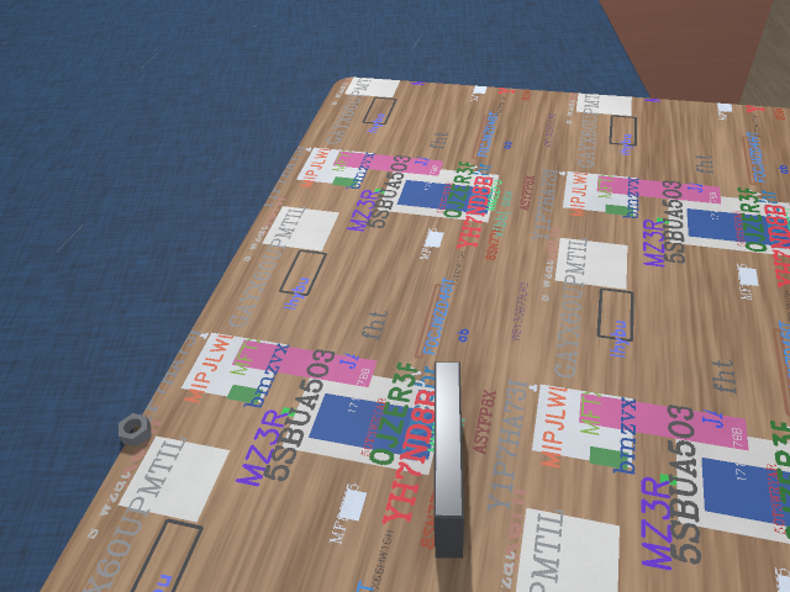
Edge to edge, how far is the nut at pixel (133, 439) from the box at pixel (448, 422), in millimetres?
133 mm
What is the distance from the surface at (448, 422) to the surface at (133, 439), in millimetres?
147 mm
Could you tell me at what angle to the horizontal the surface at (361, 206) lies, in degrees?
0°
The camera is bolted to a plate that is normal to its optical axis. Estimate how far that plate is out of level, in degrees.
44°
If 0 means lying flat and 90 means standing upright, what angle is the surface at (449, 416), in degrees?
0°
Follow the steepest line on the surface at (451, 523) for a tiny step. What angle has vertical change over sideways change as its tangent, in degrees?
89°
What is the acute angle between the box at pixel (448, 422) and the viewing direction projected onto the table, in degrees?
6°
